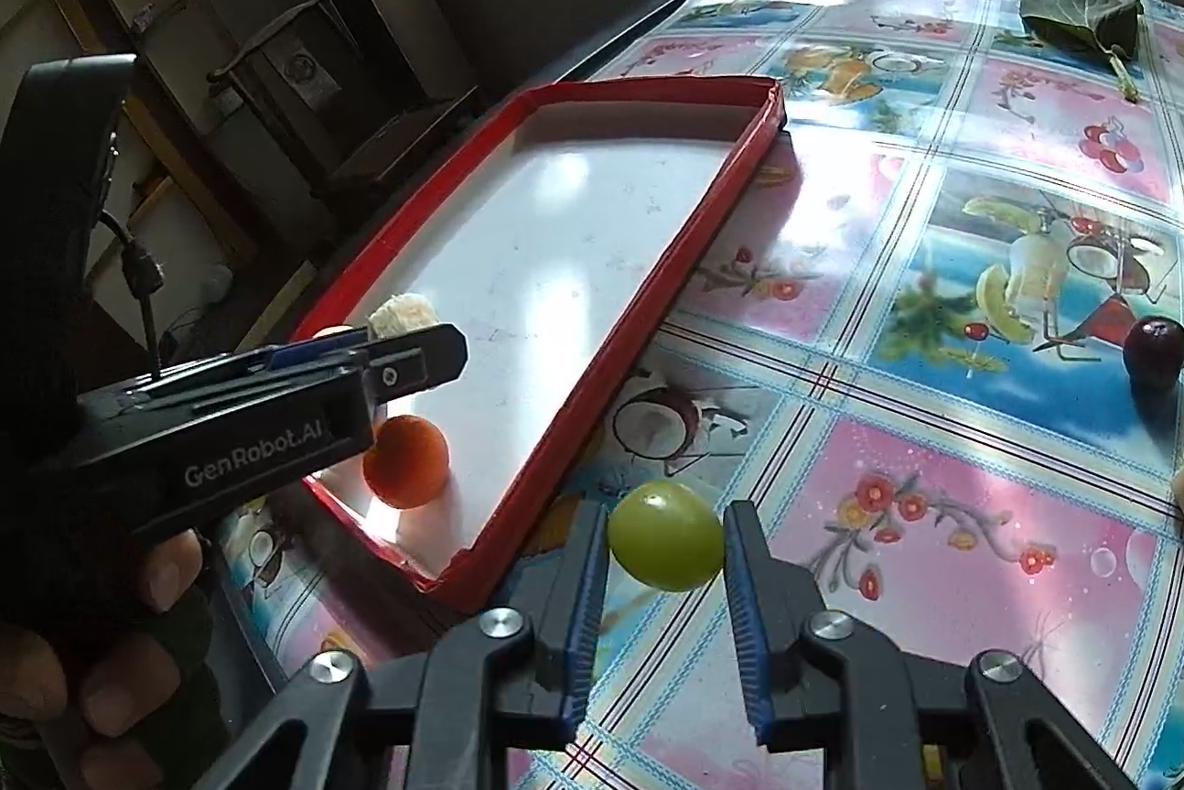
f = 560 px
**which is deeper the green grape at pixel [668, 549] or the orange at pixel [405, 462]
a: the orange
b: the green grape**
a

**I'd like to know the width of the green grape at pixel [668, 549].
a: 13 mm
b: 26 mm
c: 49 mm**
b

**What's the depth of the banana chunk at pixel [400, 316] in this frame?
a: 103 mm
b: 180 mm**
b

